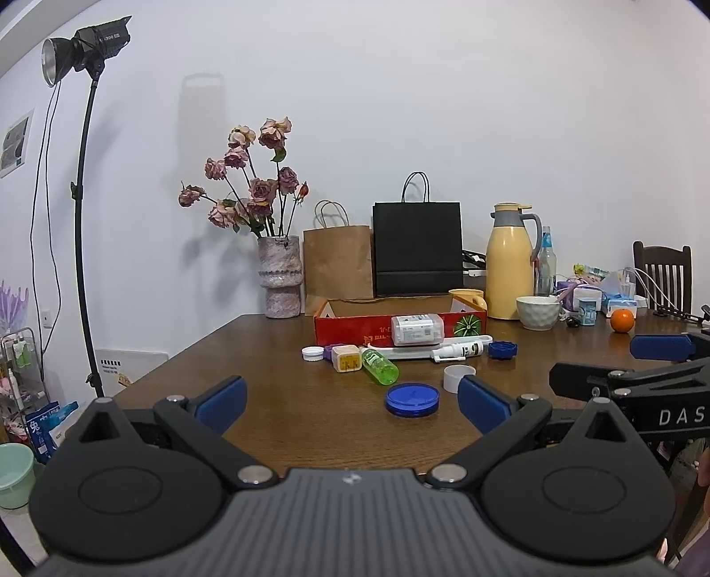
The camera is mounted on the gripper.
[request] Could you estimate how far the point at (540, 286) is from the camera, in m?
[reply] 0.957 metres
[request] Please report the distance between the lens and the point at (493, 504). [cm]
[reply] 4.7 centimetres
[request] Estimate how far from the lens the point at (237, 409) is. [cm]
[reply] 12.8 centimetres
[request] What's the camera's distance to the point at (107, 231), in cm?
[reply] 103.4 centimetres
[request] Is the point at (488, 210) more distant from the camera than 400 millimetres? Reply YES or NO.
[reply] YES
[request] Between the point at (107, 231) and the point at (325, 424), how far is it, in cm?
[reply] 123.5 centimetres
